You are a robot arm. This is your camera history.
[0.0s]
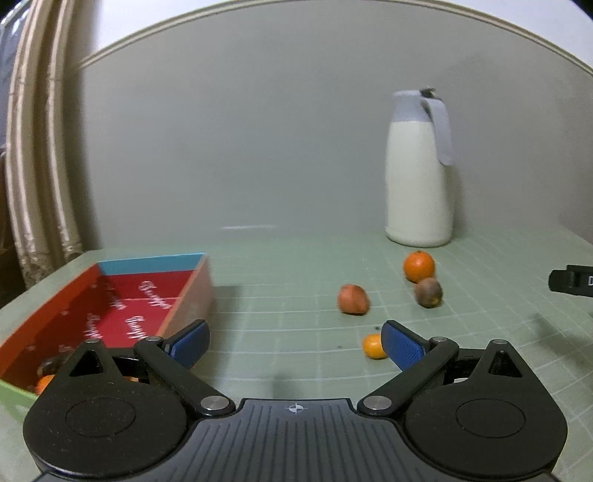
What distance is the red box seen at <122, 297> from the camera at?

32.0 centimetres

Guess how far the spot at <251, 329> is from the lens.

26.5 centimetres

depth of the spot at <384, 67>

44.8 centimetres

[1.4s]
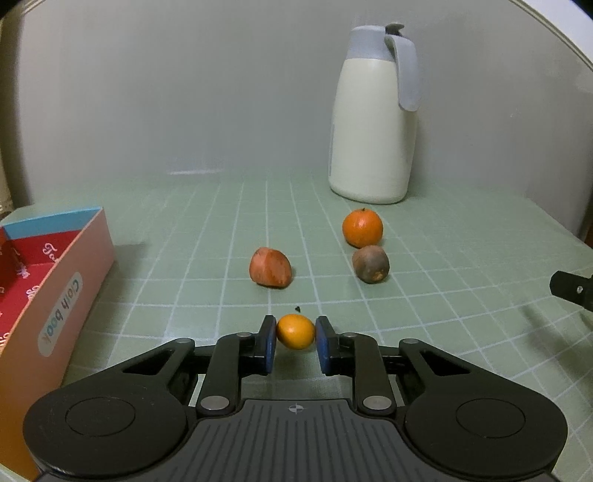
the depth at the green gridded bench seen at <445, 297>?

21.4 centimetres

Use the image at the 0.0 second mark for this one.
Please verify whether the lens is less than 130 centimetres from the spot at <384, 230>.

yep

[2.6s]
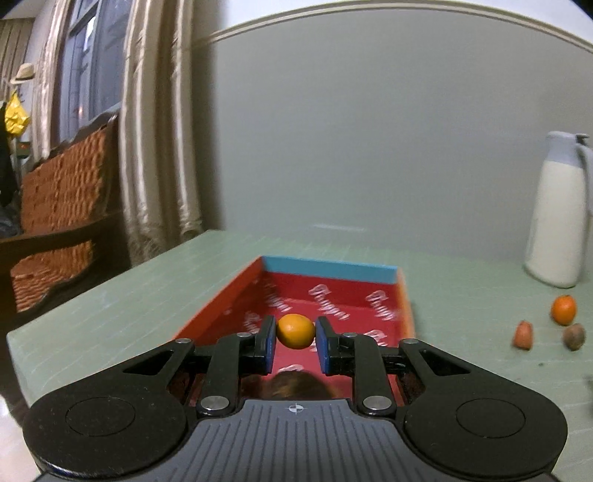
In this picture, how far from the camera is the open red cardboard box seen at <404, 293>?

24.1 centimetres

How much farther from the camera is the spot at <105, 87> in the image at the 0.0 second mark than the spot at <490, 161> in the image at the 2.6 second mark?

6.5 centimetres

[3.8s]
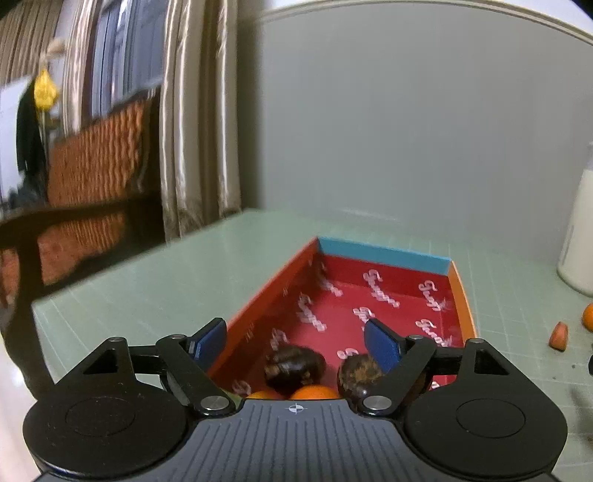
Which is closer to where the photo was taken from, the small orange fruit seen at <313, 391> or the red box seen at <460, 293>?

the small orange fruit

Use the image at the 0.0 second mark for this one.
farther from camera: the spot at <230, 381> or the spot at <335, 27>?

the spot at <335, 27>

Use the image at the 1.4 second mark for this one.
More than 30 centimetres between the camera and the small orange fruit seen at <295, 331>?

nope

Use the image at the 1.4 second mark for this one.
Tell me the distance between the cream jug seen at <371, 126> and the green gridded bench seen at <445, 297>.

23.6 centimetres

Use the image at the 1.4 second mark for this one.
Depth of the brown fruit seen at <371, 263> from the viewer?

21.7 centimetres

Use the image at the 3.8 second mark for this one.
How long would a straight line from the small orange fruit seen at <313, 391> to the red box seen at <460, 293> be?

16.5 centimetres

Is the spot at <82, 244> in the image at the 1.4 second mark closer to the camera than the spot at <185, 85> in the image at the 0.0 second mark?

yep

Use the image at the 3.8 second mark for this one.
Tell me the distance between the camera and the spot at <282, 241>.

47.3 centimetres

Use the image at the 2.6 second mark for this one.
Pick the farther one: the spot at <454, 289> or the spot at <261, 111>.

the spot at <261, 111>

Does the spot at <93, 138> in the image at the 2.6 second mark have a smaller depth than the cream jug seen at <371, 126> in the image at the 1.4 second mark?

nope

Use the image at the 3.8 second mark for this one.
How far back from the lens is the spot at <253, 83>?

61.6 centimetres

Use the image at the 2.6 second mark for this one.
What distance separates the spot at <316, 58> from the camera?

48.9 centimetres

